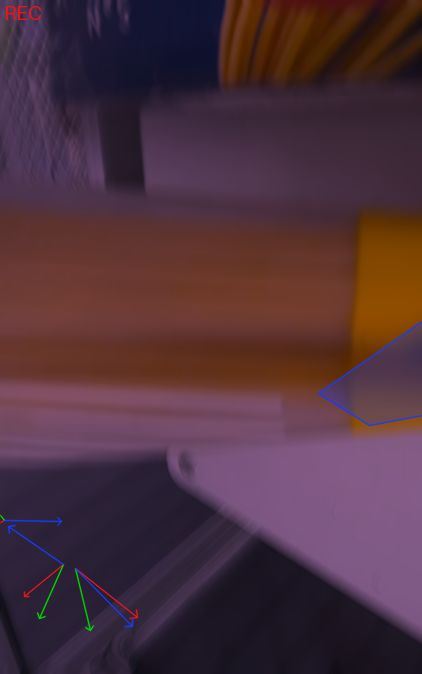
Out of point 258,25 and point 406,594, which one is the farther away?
Point 406,594.
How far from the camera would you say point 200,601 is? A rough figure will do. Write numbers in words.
Six hundred thirty-four millimetres.
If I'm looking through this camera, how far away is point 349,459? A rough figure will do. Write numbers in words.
One hundred ninety-nine millimetres.
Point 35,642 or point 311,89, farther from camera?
Point 35,642.
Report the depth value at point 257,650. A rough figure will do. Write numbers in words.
Five hundred seventy-five millimetres.
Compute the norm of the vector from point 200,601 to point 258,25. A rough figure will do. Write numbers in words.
Six hundred ninety-three millimetres.
